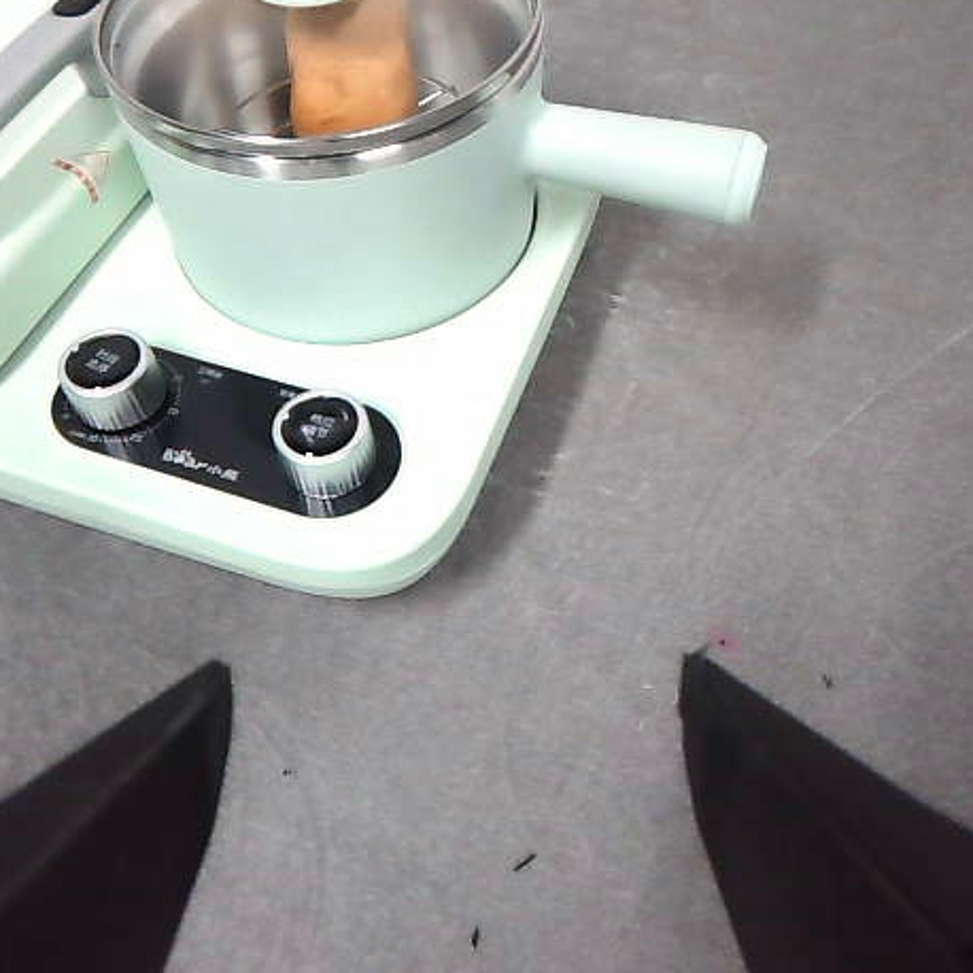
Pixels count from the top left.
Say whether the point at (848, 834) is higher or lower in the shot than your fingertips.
In the shot, the point at (848, 834) appears lower than the fingertips.
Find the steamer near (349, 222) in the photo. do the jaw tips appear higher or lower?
In the photo, the jaw tips appear lower than the steamer near (349, 222).
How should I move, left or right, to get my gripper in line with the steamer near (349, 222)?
I'd say left.
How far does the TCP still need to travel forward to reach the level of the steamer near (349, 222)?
It's 22.5 cm.
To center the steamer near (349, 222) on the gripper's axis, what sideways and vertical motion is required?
Move 3.5 cm left and 3.0 cm up.
